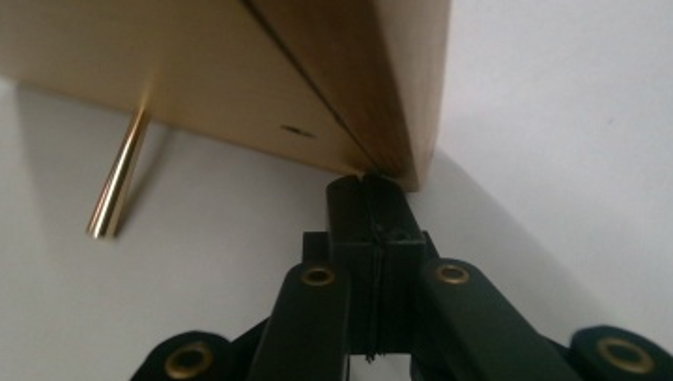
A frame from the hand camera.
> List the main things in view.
Black gripper, wooden block or board, shiny metal peg, pale surface
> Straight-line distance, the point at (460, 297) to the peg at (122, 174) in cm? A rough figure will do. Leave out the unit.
12
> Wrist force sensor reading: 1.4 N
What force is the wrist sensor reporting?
The wrist sensor is reporting 1.4 N.
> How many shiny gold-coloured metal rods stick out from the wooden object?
There is one shiny gold-coloured rod sticking out of the wooden object.
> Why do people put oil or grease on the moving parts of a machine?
Oil or grease reduces friction, so the parts move smoothly and wear out more slowly.
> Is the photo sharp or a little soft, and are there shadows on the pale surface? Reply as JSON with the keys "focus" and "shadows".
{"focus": "a little soft", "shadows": true}
